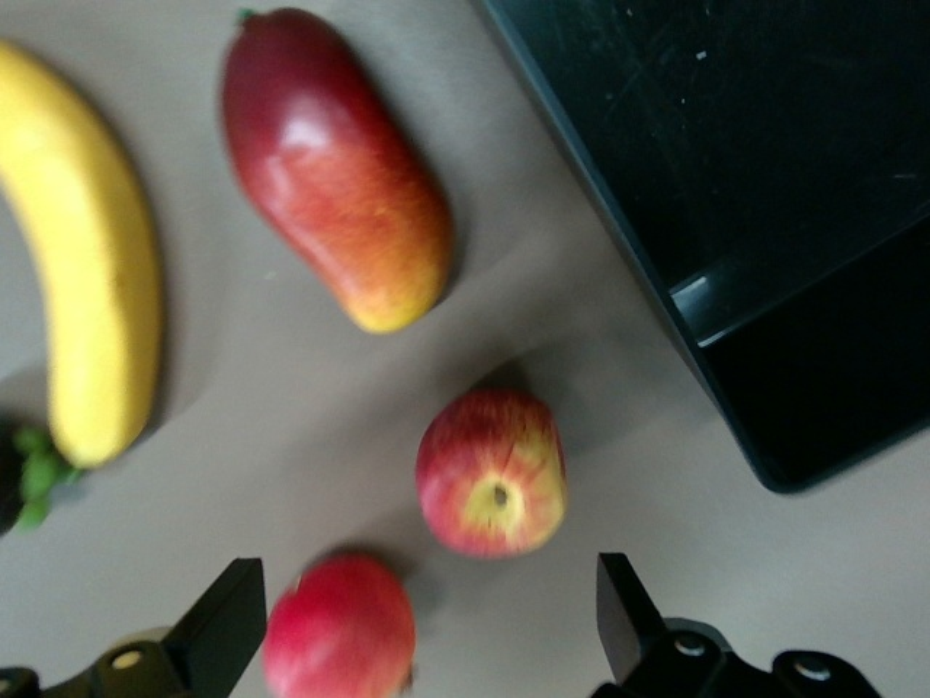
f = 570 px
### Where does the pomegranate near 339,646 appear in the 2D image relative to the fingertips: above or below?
below

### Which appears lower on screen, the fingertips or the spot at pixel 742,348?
the fingertips

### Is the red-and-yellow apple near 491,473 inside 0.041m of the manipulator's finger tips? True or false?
false

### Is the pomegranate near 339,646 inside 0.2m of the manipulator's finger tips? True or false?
true

